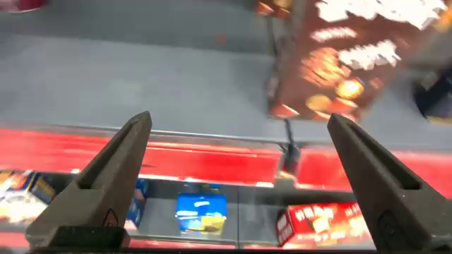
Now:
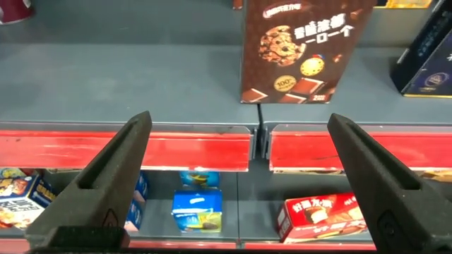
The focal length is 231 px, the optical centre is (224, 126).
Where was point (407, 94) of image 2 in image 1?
[432, 121]
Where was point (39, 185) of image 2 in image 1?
[39, 179]
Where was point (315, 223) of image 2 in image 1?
[316, 231]
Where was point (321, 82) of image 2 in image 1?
[355, 105]
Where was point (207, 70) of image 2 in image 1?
[233, 79]
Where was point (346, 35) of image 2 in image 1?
[392, 65]
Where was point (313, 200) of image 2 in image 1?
[314, 207]
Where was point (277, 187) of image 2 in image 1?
[277, 192]
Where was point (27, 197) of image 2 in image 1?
[26, 191]
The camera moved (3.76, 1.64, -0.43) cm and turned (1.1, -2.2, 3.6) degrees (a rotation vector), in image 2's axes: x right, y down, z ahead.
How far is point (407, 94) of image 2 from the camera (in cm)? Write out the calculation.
Same point in image 1: (432, 121)
Lens distortion: small
Corrected for the turn = (432, 121) rotated by (-1.1, 2.2, -3.6) degrees = (448, 112)
Parallax in x = 448 − 407 = 41 px
Pixels from centre = 448 − 224 = 224 px
Depth = (focal length × move right − pixels from centre × move ahead) ÷ parallax = (231 × 3.76 − 224 × (-0.43)) ÷ 41 = (868.56 − (-96.32)) ÷ 41 = 964.88 ÷ 41 = 23.5 cm
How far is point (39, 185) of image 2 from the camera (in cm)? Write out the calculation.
Same point in image 1: (39, 179)
Lens distortion: small
Corrected for the turn = (39, 179) rotated by (-1.1, 2.2, -3.6) degrees = (56, 193)
Parallax in x = 56 − 39 = 17 px
Pixels from centre = 56 − 224 = -168 px
Depth = (focal length × move right − pixels from centre × move ahead) ÷ parallax = (231 × 3.76 − (-168) × (-0.43)) ÷ 17 = (868.56 − 72.24) ÷ 17 = 796.32 ÷ 17 = 46.8 cm
